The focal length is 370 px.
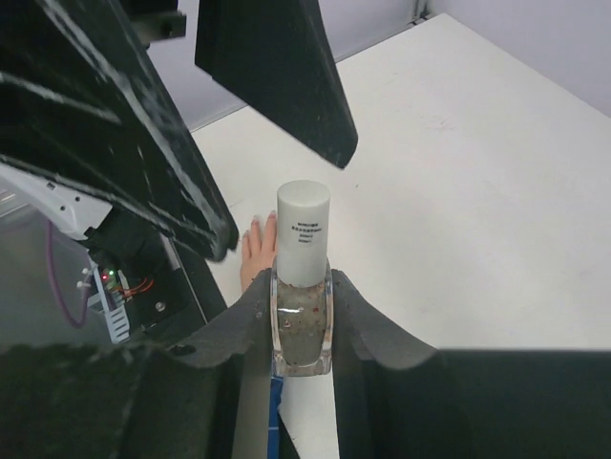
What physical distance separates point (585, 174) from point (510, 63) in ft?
0.922

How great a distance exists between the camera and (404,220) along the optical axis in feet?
1.881

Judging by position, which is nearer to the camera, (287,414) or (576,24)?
(287,414)

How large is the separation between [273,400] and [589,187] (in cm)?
55.4

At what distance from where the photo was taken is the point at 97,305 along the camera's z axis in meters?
0.562

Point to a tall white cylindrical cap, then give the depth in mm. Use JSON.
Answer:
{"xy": [304, 230], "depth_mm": 106}

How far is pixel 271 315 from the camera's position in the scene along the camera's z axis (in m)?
0.117

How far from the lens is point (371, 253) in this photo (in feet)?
1.811

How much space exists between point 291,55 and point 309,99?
0.050 feet

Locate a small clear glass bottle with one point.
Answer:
(303, 330)

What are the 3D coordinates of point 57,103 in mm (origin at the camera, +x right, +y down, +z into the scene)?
(-61, -32, 90)

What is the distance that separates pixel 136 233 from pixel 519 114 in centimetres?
65.7

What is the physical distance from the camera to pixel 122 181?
0.092 meters

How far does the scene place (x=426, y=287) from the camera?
516 millimetres

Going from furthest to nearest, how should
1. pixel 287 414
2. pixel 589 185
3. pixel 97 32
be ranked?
pixel 589 185 → pixel 287 414 → pixel 97 32

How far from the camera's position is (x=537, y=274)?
0.505 m

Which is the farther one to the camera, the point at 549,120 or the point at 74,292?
the point at 549,120

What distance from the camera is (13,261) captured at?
0.618 metres

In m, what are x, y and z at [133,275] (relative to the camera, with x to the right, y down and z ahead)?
(-0.259, 0.062, 0.554)
